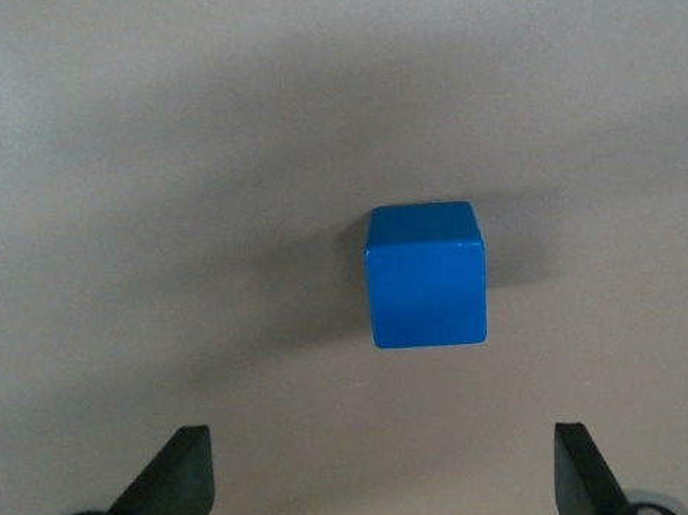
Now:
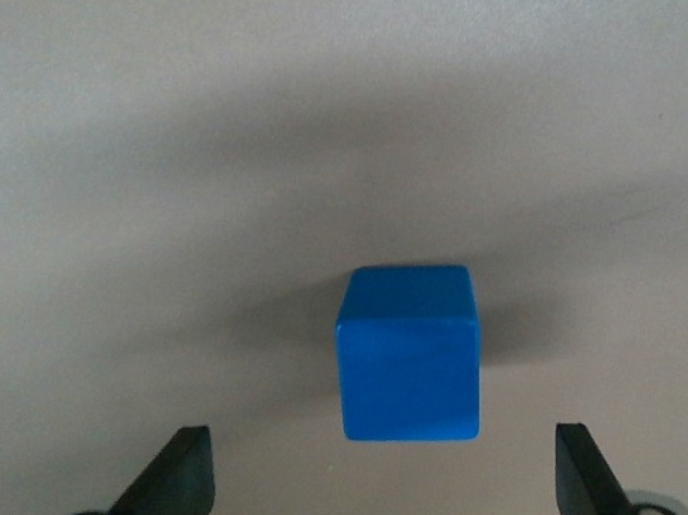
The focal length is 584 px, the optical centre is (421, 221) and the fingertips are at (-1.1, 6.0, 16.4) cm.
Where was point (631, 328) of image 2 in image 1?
[613, 251]
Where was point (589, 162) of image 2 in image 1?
[572, 107]
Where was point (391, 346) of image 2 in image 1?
[412, 266]
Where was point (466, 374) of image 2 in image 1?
[475, 287]
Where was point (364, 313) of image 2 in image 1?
[388, 239]
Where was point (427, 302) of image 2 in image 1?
[439, 230]
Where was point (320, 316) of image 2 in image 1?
[347, 246]
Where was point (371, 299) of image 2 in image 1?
[392, 230]
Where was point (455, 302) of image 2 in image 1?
[463, 229]
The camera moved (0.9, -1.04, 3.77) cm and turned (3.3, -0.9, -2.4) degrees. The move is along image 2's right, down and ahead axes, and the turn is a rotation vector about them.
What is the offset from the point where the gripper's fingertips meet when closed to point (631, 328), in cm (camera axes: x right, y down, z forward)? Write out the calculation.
Same point in image 1: (613, 251)
Lens distortion: small
With the camera's turn undone = (613, 251) rotated by (-3.3, 0.9, 2.4) degrees = (622, 293)
Disparity in y = 293 - 328 = -35 px
Pixels from centre = 293 - 221 = 72 px
Depth = (focal length * move down - pixels from centre * move ahead) / disparity = (584 * (-1.04) - 72 * 3.77) / (-35) = (-607.36 - 271.44) / (-35) = -878.8 / (-35) = 25.1 cm
Right of the camera = (x - centre x) * depth / focal length = (631 - 421) * 25.1 / 584 = 9.0 cm
Down from the camera = (y - centre y) * depth / focal length = (328 - 221) * 25.1 / 584 = 4.6 cm
Offset = (right, down, depth) - fingertips = (9.0, 4.6, 25.1) - (-1.1, 6.0, 16.4) = (10.1, -1.4, 8.7) cm
Between the fingers? no
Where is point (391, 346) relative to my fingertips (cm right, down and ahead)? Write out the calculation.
Same point in image 1: (412, 266)
Lens distortion: small
With the camera's turn undone = (412, 266) rotated by (-3.3, 0.9, 2.4) degrees = (419, 300)
Disparity in y = 300 - 346 = -46 px
Pixels from centre = 300 - 221 = 79 px
Depth = (focal length * move down - pixels from centre * move ahead) / disparity = (584 * (-1.04) - 79 * 3.77) / (-46) = (-607.36 - 297.83) / (-46) = -905.19 / (-46) = 19.7 cm
Right of the camera = (x - centre x) * depth / focal length = (391 - 421) * 19.7 / 584 = -1.0 cm
Down from the camera = (y - centre y) * depth / focal length = (346 - 221) * 19.7 / 584 = 4.2 cm
Offset = (right, down, depth) - fingertips = (-1.0, 4.2, 19.7) - (-1.1, 6.0, 16.4) = (0.1, -1.8, 3.3) cm
Between the fingers? no
